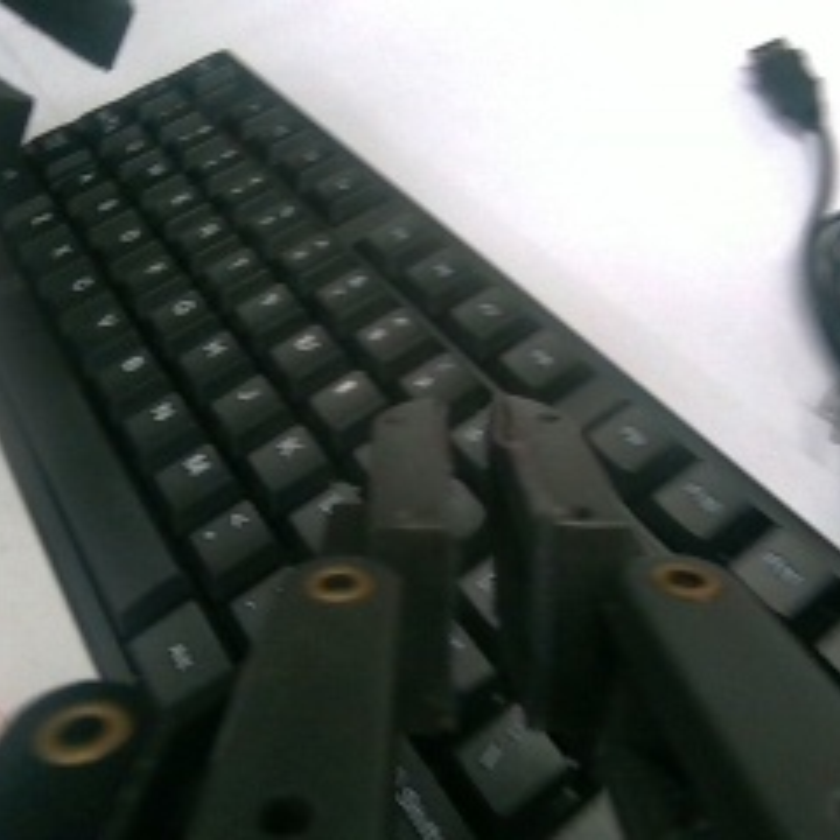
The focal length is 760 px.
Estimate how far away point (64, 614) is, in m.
0.173
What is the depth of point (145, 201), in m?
0.229
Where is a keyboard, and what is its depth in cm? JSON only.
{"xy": [211, 295], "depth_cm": 20.5}
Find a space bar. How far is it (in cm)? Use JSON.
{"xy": [145, 586], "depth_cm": 15.4}
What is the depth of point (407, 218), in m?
0.208
